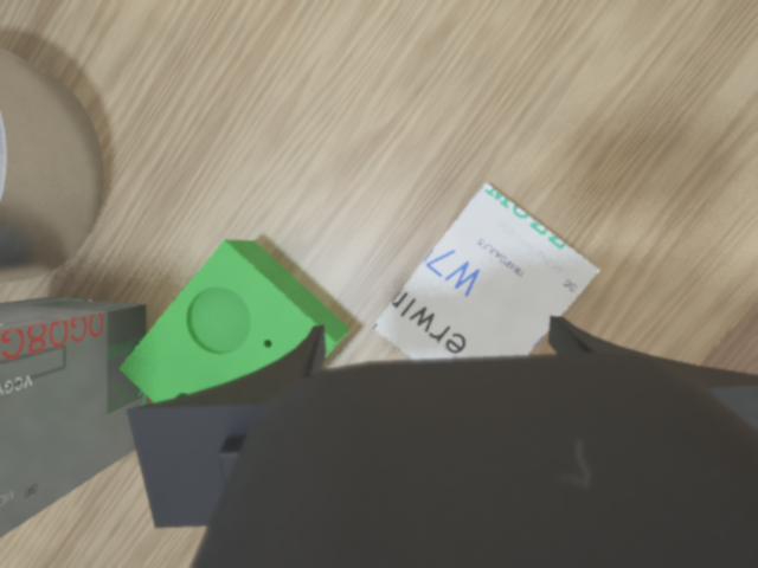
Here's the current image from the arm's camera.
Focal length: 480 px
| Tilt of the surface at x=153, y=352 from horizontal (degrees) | 0 |
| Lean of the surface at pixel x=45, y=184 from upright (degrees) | 2 |
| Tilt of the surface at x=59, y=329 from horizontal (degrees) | 90 |
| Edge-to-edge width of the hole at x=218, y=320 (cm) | 3 |
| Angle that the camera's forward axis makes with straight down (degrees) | 9 |
